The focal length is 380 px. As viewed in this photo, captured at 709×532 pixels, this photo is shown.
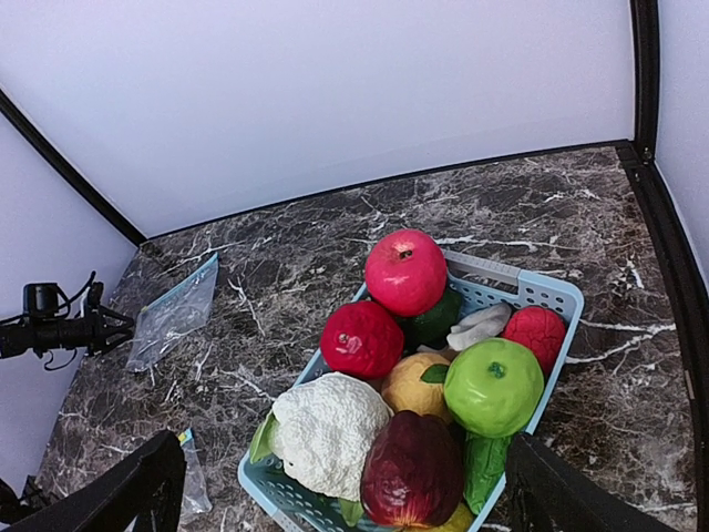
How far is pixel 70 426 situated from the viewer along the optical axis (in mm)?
624

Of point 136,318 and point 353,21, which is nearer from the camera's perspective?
point 353,21

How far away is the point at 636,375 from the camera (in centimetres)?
27.6

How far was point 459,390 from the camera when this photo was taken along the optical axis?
0.834 feet

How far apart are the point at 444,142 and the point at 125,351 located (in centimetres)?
71.6

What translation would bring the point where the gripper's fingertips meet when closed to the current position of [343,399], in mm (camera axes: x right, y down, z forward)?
(0, 49, 185)

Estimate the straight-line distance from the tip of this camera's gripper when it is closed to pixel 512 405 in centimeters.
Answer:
18.4

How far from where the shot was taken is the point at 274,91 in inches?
21.81

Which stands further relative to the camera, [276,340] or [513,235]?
[276,340]

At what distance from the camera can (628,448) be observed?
0.796 ft

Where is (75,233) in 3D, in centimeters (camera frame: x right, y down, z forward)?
(-70.8, -8.9, 83.0)

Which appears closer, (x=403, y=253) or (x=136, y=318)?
(x=403, y=253)

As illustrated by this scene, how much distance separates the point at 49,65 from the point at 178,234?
1.683ft

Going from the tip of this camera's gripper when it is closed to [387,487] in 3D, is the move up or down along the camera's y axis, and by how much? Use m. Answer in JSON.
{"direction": "down", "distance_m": 0.089}

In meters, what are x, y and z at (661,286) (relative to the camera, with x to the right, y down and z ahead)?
(0.340, 0.021, 0.307)

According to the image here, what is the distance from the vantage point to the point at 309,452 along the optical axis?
10.53 inches

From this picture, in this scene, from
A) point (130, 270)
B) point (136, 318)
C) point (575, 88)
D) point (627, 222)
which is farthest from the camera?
point (130, 270)

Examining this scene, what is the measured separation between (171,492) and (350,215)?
0.541 m

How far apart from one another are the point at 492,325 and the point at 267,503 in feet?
0.827

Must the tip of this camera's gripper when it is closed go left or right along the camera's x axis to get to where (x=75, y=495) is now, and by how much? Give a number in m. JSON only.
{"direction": "left", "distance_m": 0.056}

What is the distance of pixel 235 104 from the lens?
1.930ft

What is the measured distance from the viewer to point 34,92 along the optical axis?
2.001 ft

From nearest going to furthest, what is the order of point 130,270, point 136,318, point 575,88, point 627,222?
point 627,222
point 575,88
point 136,318
point 130,270

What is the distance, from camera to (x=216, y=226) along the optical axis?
792mm

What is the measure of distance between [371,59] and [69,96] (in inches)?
25.62

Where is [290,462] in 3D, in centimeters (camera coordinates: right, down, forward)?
(-4.3, 15.8, 27.8)

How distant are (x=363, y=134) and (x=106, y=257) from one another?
78.2cm
